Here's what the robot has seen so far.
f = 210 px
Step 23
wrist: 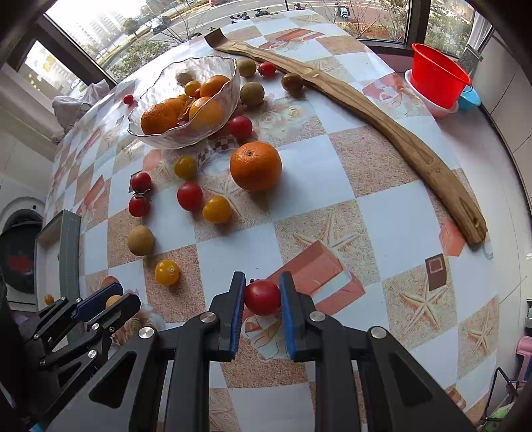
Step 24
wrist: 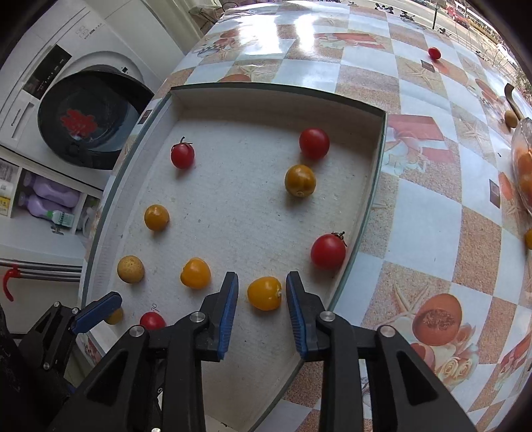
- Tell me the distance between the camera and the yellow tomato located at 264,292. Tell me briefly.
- Estimated at 11.8 centimeters.
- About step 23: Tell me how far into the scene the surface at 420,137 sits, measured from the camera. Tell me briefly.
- The camera is 13.3 centimeters from the surface at 420,137.
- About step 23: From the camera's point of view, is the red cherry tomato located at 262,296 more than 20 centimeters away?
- Nope
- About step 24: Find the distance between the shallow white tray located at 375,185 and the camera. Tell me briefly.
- It's roughly 9.7 centimeters from the lens.
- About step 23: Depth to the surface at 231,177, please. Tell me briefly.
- It's roughly 17.2 centimeters from the lens.
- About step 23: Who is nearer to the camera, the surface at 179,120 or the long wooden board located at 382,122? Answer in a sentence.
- The closer one is the long wooden board located at 382,122.
